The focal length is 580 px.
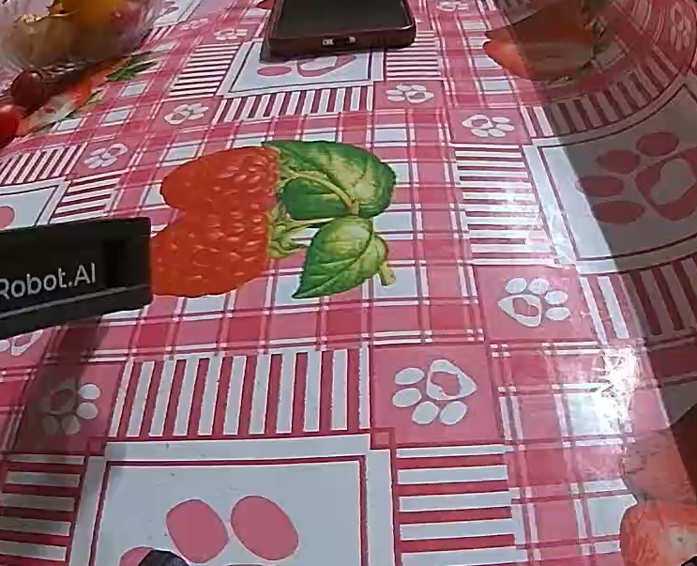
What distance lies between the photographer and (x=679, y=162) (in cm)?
16.1

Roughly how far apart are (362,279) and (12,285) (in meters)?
0.094

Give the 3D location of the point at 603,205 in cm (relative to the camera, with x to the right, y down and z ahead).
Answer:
(8.1, -2.8, 17.4)

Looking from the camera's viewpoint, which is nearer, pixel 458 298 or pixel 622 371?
pixel 622 371

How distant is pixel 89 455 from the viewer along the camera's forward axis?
131 mm

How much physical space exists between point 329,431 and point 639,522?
0.073m

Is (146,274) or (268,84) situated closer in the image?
(146,274)

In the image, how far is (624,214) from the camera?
0.168m

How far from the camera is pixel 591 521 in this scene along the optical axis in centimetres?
10.7

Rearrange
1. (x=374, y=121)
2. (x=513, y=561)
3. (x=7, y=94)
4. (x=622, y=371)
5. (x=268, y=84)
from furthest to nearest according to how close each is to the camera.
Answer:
(x=7, y=94) > (x=268, y=84) > (x=374, y=121) > (x=622, y=371) > (x=513, y=561)

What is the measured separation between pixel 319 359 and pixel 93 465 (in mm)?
63

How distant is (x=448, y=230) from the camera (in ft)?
0.570

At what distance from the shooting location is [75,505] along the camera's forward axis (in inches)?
4.77

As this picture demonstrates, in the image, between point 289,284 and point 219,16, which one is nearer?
point 289,284

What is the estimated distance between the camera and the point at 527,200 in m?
0.182

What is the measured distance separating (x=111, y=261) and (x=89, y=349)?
5.1 centimetres

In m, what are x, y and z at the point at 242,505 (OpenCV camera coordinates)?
(-0.024, 0.047, 0.119)

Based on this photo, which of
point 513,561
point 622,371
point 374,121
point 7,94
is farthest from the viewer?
point 7,94

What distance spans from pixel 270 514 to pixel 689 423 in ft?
0.327

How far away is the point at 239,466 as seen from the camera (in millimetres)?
126

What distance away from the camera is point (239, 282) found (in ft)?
0.548

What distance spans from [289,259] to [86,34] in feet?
0.712

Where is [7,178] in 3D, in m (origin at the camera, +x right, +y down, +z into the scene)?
(-0.155, -0.054, 0.228)
